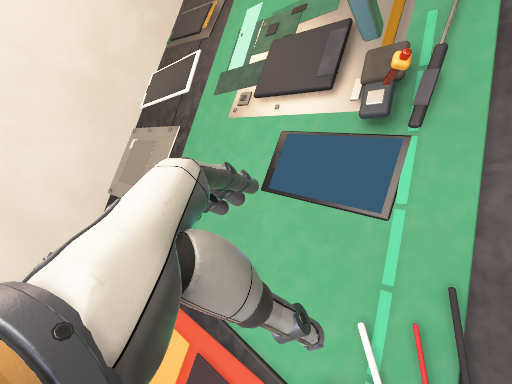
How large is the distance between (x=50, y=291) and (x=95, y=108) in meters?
1.966

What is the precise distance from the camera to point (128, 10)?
70.02 inches

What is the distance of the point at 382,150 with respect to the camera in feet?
1.766

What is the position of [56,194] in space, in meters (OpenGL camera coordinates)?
(-1.188, -0.015, -1.561)

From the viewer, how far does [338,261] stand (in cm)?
52.9

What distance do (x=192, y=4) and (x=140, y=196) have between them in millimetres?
1677

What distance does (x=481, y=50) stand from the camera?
1.606 ft

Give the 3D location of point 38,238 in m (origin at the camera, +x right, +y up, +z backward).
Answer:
(-1.256, -0.269, -1.514)

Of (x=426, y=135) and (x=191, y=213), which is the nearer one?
(x=191, y=213)

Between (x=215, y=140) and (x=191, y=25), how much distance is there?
2.512 feet

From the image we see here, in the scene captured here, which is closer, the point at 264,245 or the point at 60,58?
the point at 264,245

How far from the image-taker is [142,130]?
1.290 metres

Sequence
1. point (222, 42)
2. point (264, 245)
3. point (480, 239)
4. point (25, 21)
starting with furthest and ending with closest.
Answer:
point (25, 21) → point (222, 42) → point (264, 245) → point (480, 239)

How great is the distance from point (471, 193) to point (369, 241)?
0.593ft

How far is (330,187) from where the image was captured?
1.913ft

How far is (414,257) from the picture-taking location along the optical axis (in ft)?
1.488

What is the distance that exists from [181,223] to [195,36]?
140.3 cm

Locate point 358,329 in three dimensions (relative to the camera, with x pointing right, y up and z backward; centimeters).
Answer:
(18.4, -24.7, -47.1)

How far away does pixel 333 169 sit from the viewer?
59.2 centimetres

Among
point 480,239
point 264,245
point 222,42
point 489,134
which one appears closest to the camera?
point 480,239

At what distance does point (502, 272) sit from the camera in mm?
389

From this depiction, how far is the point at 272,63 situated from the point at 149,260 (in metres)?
0.855

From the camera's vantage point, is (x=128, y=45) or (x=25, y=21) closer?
(x=25, y=21)
